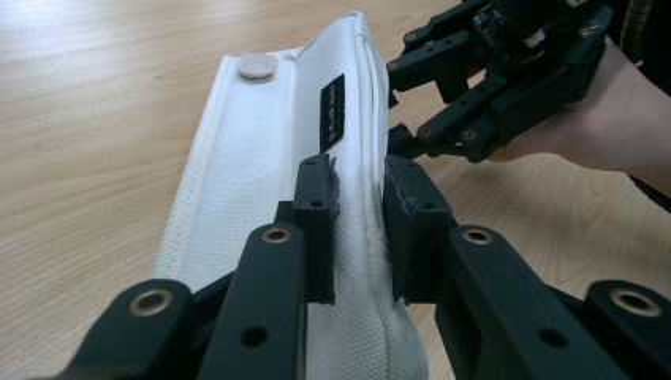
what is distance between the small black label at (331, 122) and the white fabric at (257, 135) I'd say 2.8in.
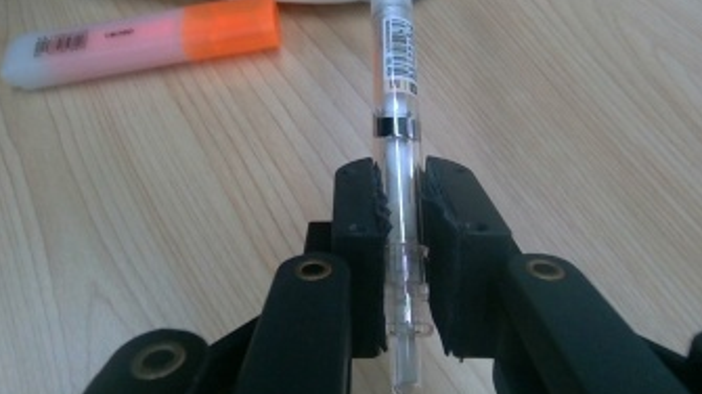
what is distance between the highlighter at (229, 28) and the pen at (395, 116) I'd say 4.9in.
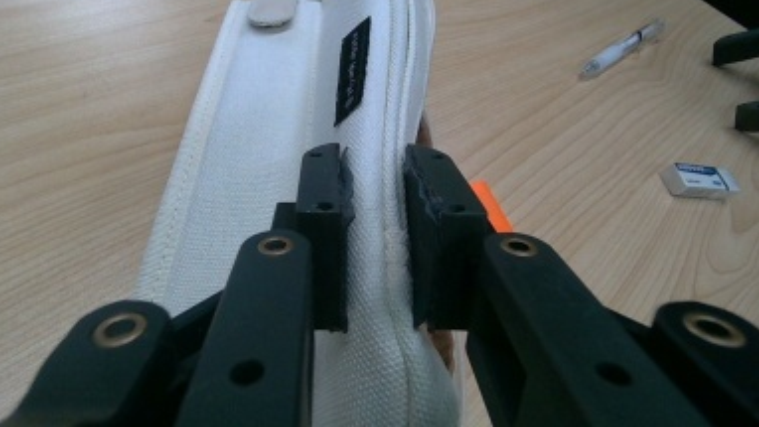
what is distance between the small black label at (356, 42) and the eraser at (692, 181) I'd say 9.2in.
